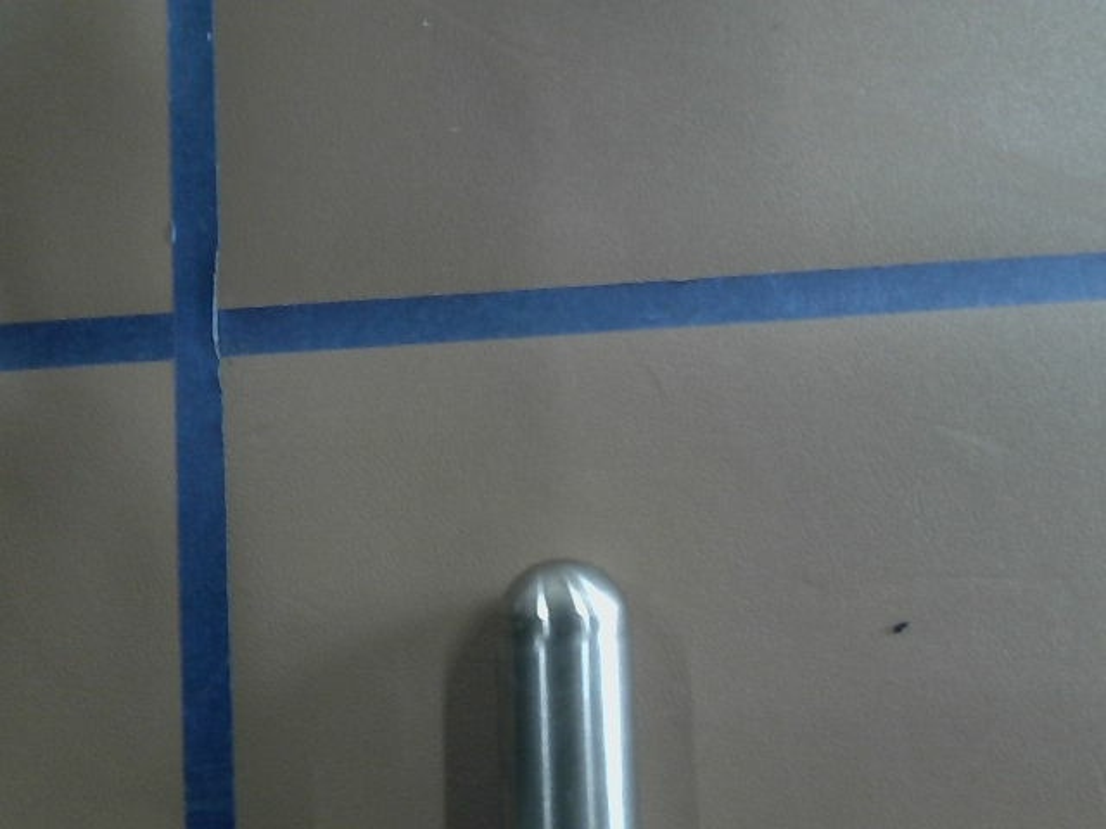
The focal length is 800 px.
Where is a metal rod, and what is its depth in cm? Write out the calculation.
Location: (571, 651)
Opposite edges: (511, 697), (630, 694)
Apparent size = √((630 - 511)² + (697 - 694)²) = 119 px
Actual size ≈ 2.2 cm
Distance = focal length · actual size / apparent size = 800 · 2.2 / 119 = 14.8 cm
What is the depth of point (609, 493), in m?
0.16
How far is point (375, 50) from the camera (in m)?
0.17
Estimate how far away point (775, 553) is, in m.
0.16
